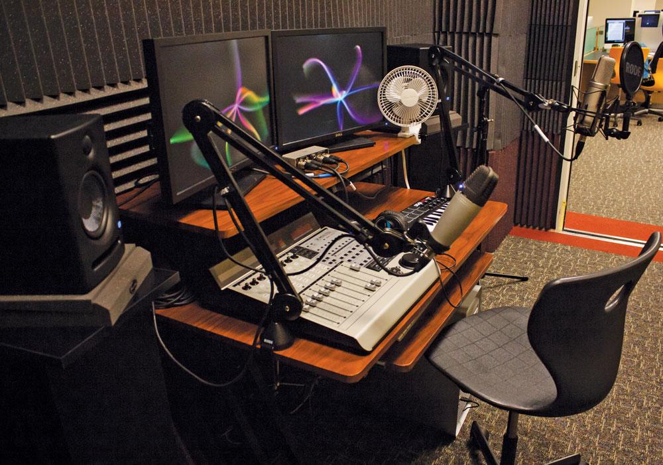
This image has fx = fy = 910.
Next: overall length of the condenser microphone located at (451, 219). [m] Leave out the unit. 0.25
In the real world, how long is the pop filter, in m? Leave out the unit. 0.15
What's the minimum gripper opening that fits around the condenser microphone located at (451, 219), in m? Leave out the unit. 0.05
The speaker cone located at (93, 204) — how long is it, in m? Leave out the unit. 0.12
